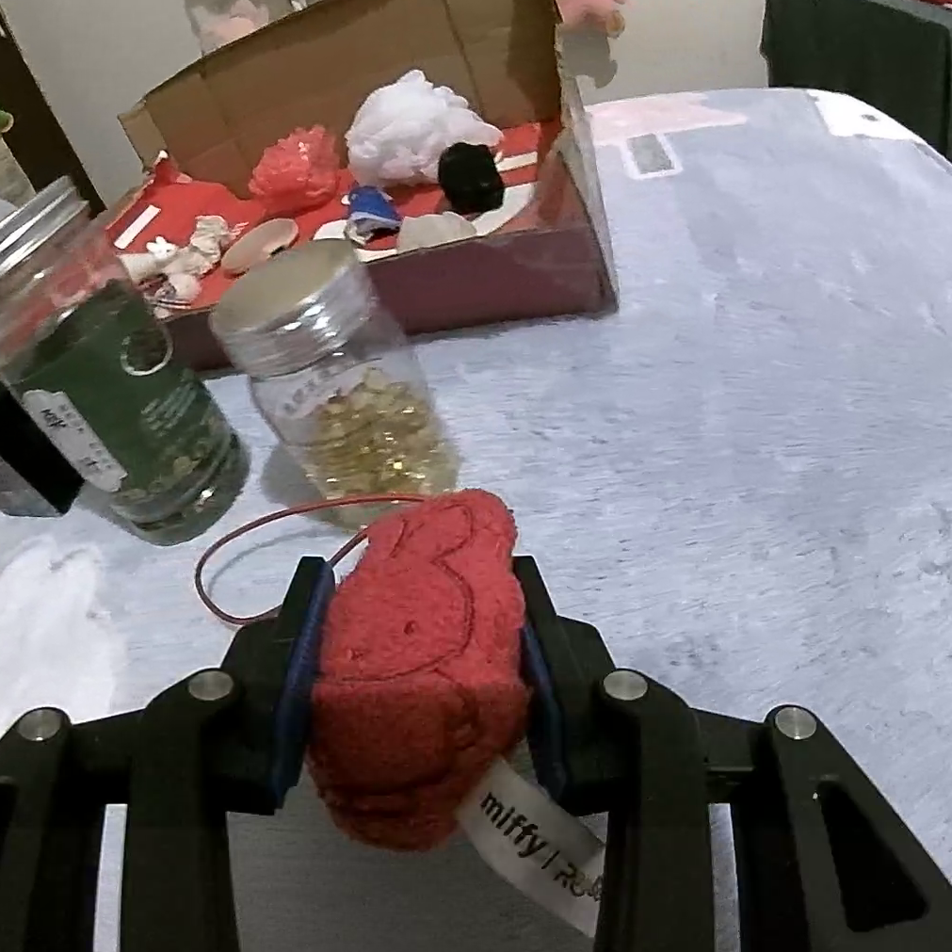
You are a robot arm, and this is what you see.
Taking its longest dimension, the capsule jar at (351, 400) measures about 7.2 cm.
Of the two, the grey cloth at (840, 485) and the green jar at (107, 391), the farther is the green jar.
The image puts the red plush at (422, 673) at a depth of 8.2 cm.
